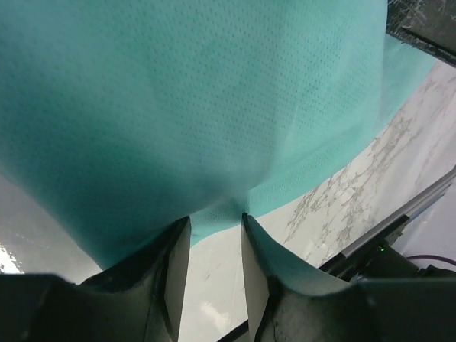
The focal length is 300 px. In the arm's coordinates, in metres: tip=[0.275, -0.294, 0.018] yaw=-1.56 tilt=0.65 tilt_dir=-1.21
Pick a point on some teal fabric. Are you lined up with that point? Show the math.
Teal fabric: at (137, 115)
Going straight down, the gripper lands at: (208, 218)
Offset right in the picture ~ -0.029 m
Offset up in the picture ~ 0.065 m
Picture right, in the arm's axes = (cos(yaw), sin(yaw)) = (cos(-1.56), sin(-1.56)) = (0.011, -1.000)
Picture up, in the arm's axes = (-sin(yaw), cos(yaw)) = (1.000, 0.011)
Move = offset right * picture right + offset up * picture up = -0.029 * (0.011, -1.000) + 0.065 * (1.000, 0.011) = (0.065, 0.030) m
Goal = tip + move = (0.275, -0.294) + (0.065, 0.030) = (0.340, -0.264) m
Distance to move = sqrt(0.065**2 + 0.030**2) = 0.072 m
Lined up (within 0.02 m)? 0.072 >= 0.02, so no
